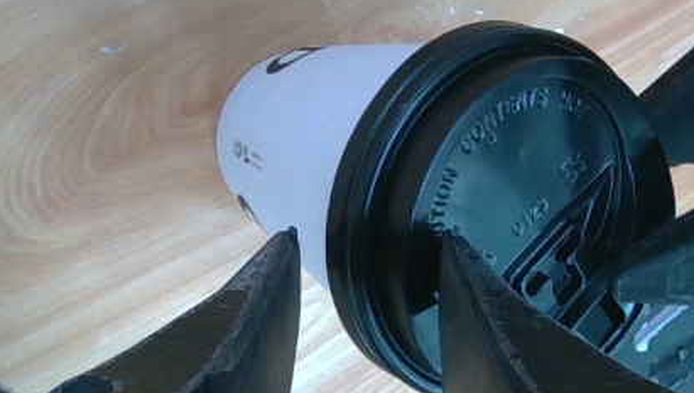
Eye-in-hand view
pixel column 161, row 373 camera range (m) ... 0.08
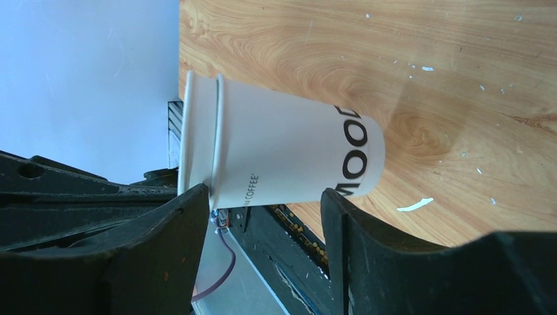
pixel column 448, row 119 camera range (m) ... 0.20
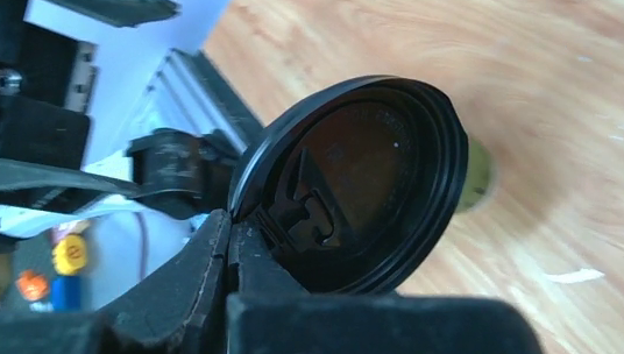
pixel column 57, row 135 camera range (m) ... 0.27
